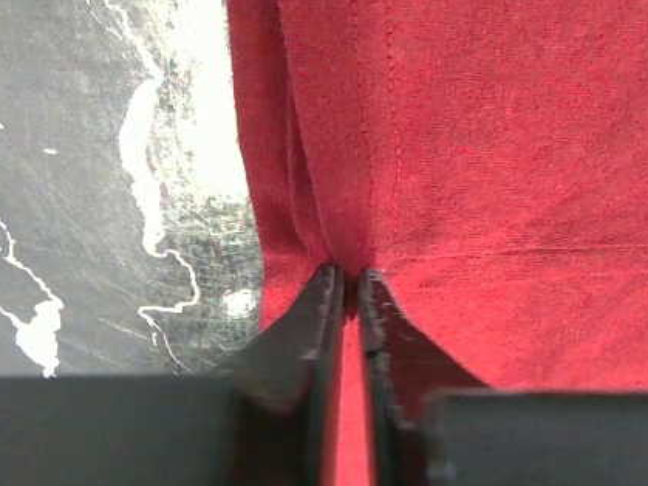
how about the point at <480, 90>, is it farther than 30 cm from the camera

No

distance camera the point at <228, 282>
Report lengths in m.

0.163 m

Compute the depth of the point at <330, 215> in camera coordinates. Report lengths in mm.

139 mm

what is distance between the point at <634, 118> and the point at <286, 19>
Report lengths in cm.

7.8 cm

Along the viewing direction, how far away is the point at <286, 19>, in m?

0.112 m

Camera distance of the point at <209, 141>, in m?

0.136 m

